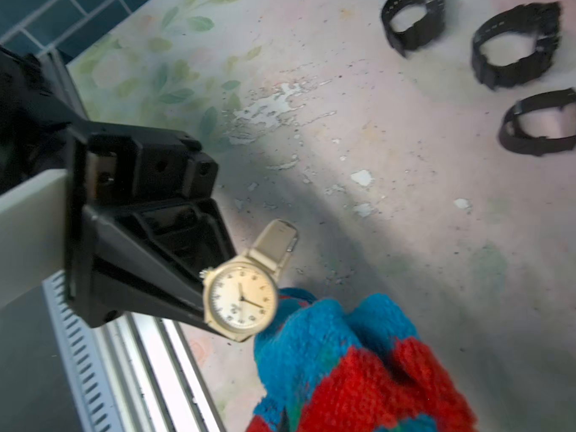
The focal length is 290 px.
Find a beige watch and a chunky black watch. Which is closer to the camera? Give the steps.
Beige watch: at (242, 294), depth ≈ 12.3 cm
Chunky black watch: at (532, 18), depth ≈ 28.5 cm
Depths: 12.3 < 28.5
Closer: beige watch
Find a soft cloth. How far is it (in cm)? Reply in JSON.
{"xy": [360, 384], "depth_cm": 6.9}
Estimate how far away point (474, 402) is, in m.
0.234
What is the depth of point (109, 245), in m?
0.130
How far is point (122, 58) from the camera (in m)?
0.460
